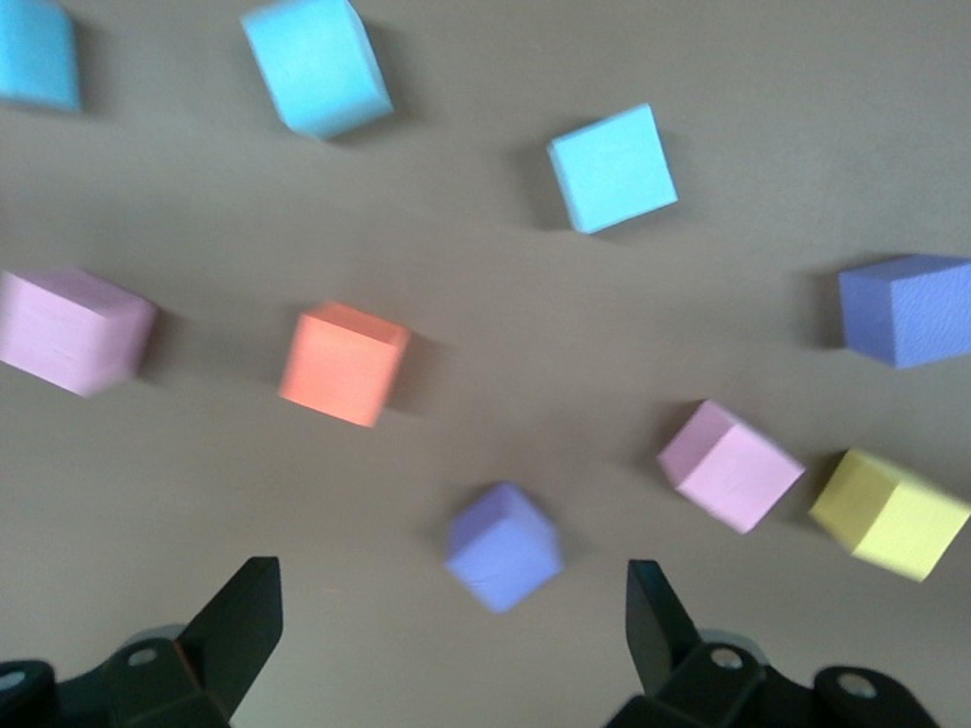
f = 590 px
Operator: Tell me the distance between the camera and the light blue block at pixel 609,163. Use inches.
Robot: 14.0 inches
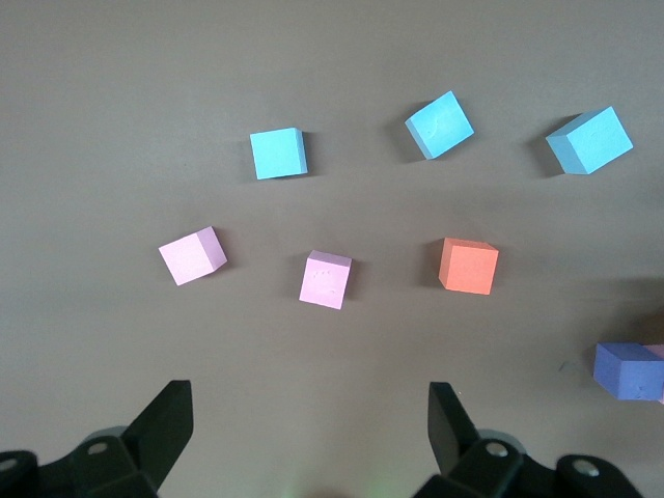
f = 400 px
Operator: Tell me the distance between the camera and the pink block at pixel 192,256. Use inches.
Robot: 22.1 inches
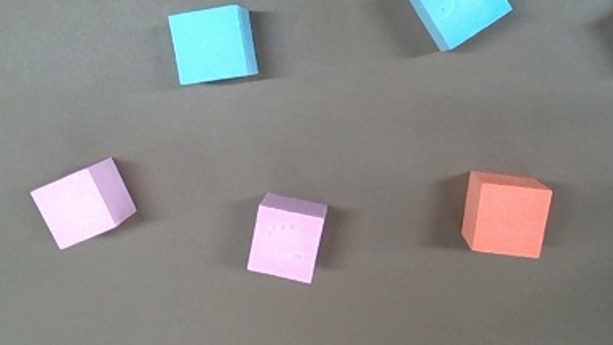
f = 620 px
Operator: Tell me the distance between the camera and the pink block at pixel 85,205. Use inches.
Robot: 22.2 inches
